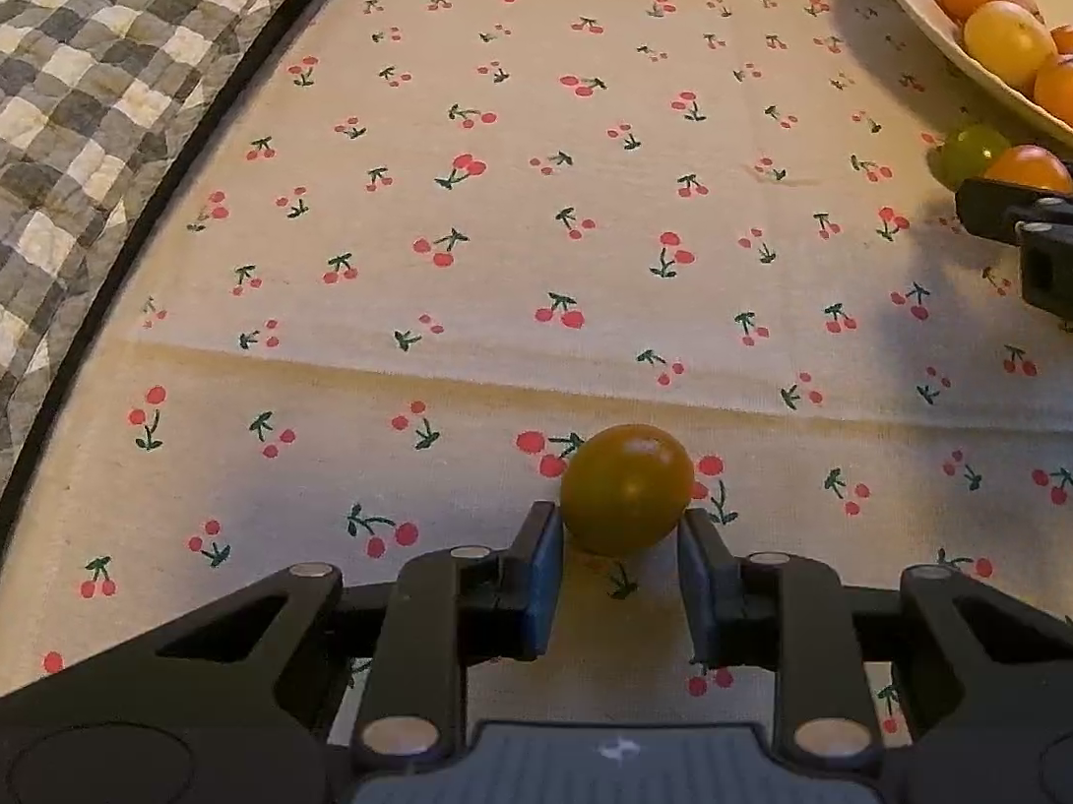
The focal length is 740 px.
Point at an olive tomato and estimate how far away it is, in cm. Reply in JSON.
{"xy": [627, 488], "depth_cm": 14.7}
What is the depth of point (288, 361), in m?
0.187
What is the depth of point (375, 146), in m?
0.240
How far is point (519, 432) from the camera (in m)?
0.185
